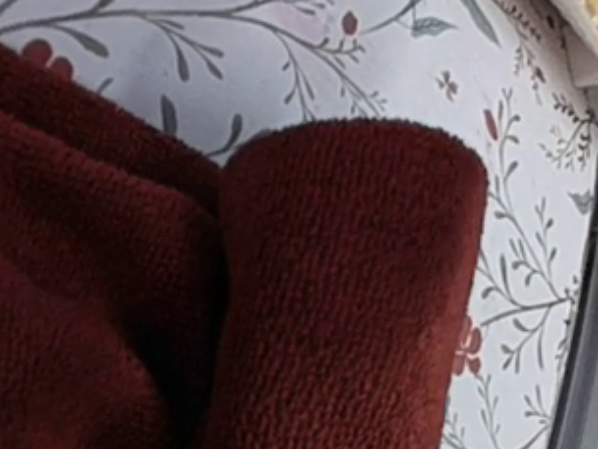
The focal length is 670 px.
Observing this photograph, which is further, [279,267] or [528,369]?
[528,369]

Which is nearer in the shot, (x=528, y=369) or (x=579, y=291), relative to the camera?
(x=528, y=369)

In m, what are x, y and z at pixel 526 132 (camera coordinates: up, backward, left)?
(0.035, -0.237, -0.084)

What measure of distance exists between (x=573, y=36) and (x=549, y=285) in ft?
0.439

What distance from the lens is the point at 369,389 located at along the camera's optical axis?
0.270 feet

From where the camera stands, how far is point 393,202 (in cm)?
8.8

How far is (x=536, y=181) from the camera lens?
235 millimetres

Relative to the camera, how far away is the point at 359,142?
0.291 feet

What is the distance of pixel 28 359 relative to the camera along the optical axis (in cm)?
8.1

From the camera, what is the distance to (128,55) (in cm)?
12.3

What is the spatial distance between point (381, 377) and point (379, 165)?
1.09 inches

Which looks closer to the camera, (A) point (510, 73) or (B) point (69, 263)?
(B) point (69, 263)

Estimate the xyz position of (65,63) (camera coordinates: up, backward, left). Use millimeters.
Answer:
(29, -113, 42)

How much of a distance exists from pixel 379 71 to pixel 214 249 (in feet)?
0.303

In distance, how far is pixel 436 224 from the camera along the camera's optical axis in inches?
3.48

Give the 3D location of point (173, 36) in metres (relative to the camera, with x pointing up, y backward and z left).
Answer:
(0.039, -0.131, 0.025)

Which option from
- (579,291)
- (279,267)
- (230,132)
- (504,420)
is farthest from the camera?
(579,291)

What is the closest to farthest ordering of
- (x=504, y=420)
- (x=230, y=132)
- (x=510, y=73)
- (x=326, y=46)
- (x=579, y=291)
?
1. (x=230, y=132)
2. (x=326, y=46)
3. (x=504, y=420)
4. (x=510, y=73)
5. (x=579, y=291)

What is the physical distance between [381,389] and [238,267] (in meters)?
0.025

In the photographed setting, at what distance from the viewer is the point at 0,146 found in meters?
0.092

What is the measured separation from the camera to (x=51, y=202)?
9.5 cm
